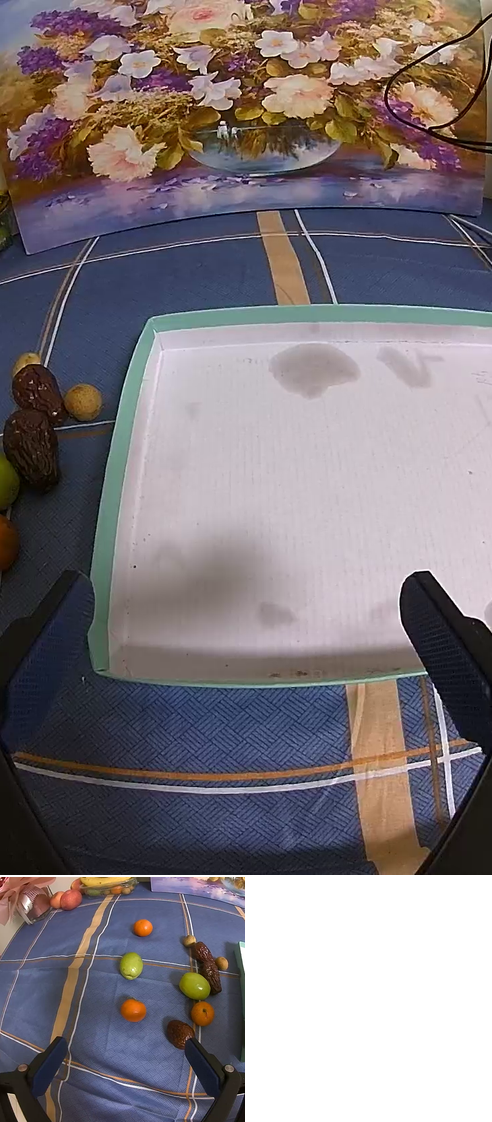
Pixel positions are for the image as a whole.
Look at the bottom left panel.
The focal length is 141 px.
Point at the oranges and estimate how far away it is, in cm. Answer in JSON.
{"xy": [133, 1011], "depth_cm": 18.9}
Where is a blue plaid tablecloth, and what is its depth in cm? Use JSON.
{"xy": [99, 1053], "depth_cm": 20.0}
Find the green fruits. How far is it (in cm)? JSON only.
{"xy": [195, 986], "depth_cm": 18.5}
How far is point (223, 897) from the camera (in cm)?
28.5
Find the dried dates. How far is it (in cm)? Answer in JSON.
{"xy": [210, 972], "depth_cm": 19.2}
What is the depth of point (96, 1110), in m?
0.157
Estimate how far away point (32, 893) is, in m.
0.273
